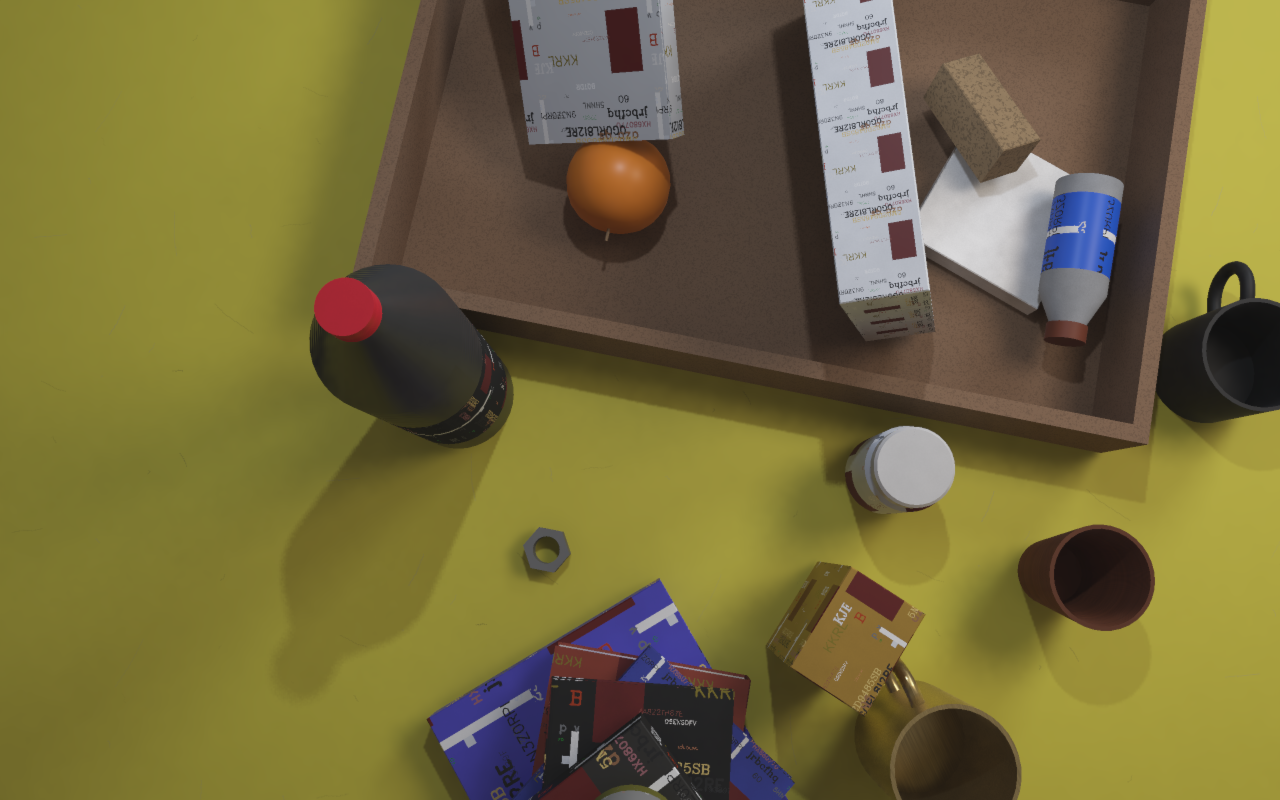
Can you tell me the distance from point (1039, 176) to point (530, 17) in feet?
1.39

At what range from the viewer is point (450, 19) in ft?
2.66

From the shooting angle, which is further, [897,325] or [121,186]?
[121,186]

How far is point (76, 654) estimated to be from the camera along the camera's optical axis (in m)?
0.77

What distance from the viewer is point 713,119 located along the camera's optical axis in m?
0.83

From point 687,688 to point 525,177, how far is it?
0.43 meters

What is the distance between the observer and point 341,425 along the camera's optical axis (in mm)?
797

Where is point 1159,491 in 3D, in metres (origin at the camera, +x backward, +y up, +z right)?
(-0.786, -0.073, 0.416)

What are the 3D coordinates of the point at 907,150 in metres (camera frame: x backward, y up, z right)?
(-0.603, 0.153, 0.164)

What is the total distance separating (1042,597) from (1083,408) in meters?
0.17

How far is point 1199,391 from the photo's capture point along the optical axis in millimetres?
742

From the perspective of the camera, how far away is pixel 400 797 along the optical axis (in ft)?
2.48

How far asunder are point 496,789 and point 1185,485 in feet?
1.93

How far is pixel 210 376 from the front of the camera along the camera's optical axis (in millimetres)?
803

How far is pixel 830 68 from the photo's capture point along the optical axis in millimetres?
621

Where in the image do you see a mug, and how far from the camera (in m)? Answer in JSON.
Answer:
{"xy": [934, 745], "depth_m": 0.756}

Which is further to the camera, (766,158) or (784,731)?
(766,158)
